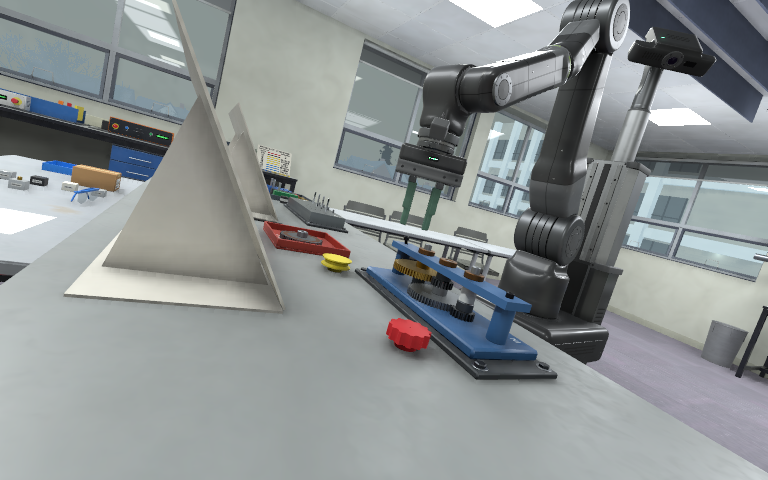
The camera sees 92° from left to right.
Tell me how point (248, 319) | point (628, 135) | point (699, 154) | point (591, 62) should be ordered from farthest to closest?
point (699, 154) > point (628, 135) > point (591, 62) > point (248, 319)

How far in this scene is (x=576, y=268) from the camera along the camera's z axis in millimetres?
963

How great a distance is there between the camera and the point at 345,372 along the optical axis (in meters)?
0.322

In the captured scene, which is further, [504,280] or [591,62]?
[504,280]

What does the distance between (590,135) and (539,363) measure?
21.84 inches

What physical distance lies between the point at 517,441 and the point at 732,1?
3530 mm

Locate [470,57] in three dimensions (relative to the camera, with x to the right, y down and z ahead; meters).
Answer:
(1.042, -2.198, 4.477)

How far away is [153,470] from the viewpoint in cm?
18.2

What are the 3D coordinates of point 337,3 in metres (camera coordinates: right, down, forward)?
(-0.501, -2.551, 4.010)

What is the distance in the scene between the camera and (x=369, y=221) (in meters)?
3.099

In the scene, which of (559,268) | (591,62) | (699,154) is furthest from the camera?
(699,154)

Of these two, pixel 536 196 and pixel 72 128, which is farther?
pixel 72 128

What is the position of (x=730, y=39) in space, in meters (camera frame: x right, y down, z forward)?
(2.378, -1.376, 2.552)

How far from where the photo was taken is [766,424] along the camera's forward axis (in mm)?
3043

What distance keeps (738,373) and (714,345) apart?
17.55 inches

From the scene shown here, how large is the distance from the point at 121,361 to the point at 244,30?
4.690 metres

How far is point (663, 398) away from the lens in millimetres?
2999

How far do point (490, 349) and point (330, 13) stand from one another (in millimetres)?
4824

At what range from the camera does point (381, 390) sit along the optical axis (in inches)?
12.18

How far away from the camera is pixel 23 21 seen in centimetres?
351.1

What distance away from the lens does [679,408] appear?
113.32 inches

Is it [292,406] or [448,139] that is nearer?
[292,406]

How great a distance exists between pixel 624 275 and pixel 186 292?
7404 mm
